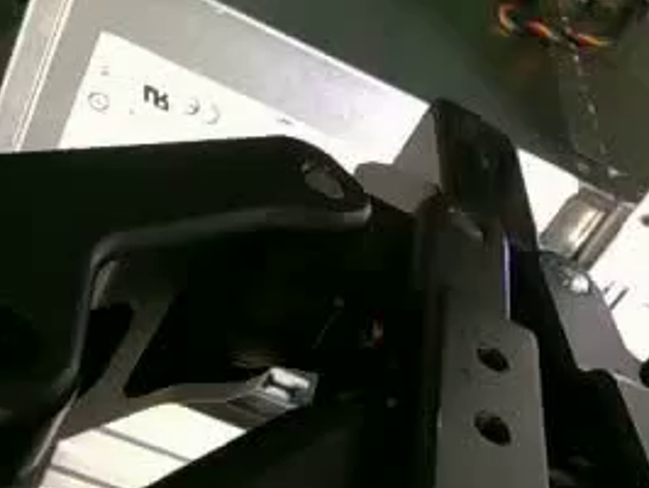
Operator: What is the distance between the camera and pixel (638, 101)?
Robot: 24.7 cm
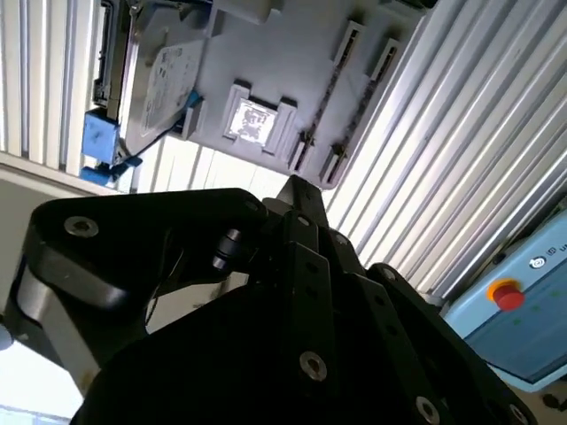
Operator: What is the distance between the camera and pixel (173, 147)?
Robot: 37.1 cm
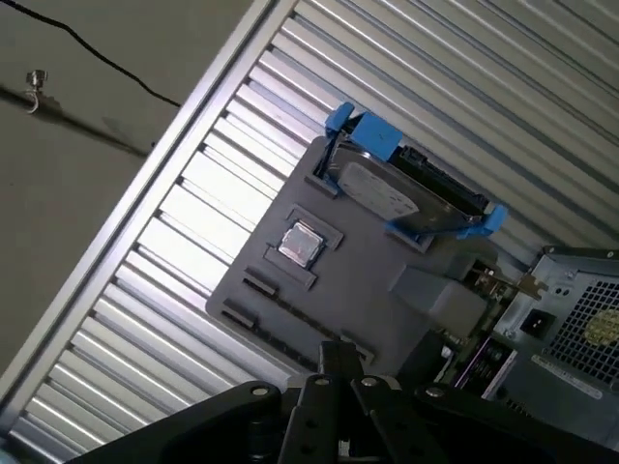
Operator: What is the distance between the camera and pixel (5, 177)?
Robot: 115.0 cm
